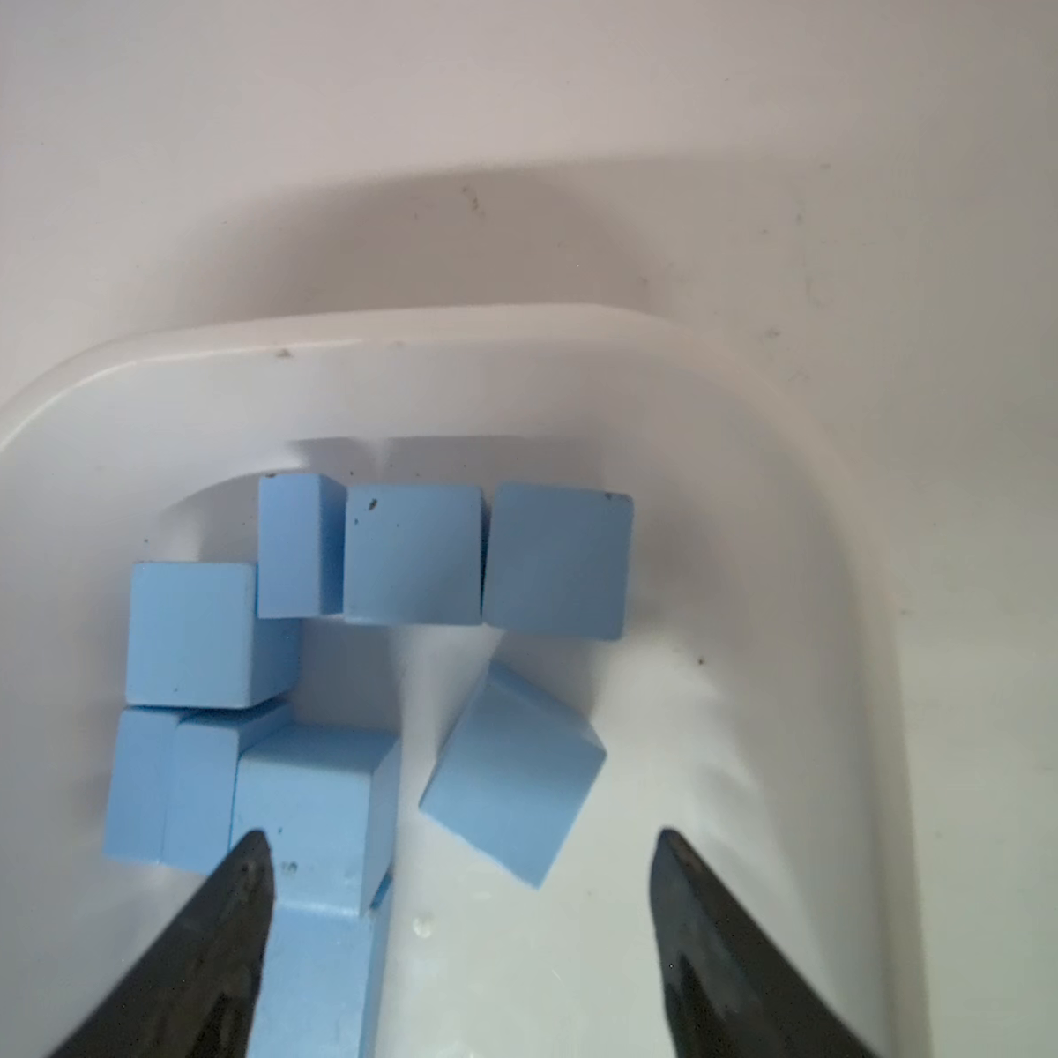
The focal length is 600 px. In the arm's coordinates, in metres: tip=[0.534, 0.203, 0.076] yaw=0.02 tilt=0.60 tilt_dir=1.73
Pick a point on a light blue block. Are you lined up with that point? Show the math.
Light blue block: pixel (523, 755)
Going straight down, the gripper lands at: (479, 802)
Error right in the image ~ 0.009 m
Error up in the image ~ 0.010 m
Image right, in the arm's axes = (cos(yaw), sin(yaw)) = (cos(0.02), sin(0.02)) = (1.000, 0.020)
Image up, in the arm's axes = (-sin(yaw), cos(yaw)) = (-0.020, 1.000)
Move = error right * image right + error up * image up = 0.009 * (1.000, 0.020) + 0.010 * (-0.020, 1.000) = (0.009, 0.010) m
Goal = tip + move = (0.534, 0.203) + (0.009, 0.010) = (0.543, 0.213) m
Distance to move = sqrt(0.009**2 + 0.010**2) = 0.013 m
Lined up (within 0.02 m)? 0.013 < 0.02, so yes
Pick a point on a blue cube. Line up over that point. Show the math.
Blue cube: pixel (205, 659)
Going straight down, the gripper lands at: (479, 802)
Error right in the image ~ -0.060 m
Error up in the image ~ 0.027 m
Image right, in the arm's axes = (cos(yaw), sin(yaw)) = (cos(0.02), sin(0.02)) = (1.000, 0.020)
Image up, in the arm's axes = (-sin(yaw), cos(yaw)) = (-0.020, 1.000)
Move = error right * image right + error up * image up = -0.060 * (1.000, 0.020) + 0.027 * (-0.020, 1.000) = (-0.061, 0.026) m
Goal = tip + move = (0.534, 0.203) + (-0.061, 0.026) = (0.473, 0.229) m
Distance to move = sqrt((-0.061)**2 + 0.026**2) = 0.066 m
Lined up to begin with (within 0.02 m)? 0.066 >= 0.02, so no
